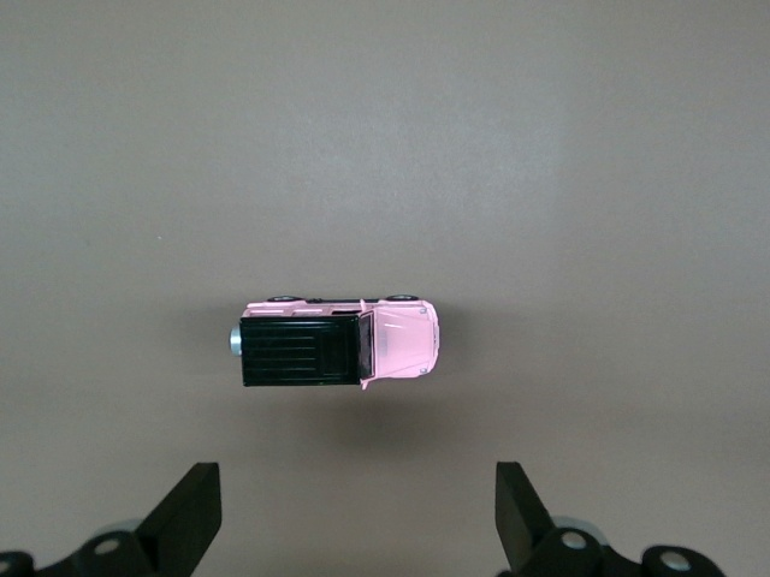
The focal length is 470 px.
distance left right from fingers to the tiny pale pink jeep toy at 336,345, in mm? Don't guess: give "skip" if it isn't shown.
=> left by 21 millimeters
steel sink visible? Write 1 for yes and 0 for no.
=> 0
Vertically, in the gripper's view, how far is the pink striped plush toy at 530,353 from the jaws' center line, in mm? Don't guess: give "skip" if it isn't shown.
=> skip
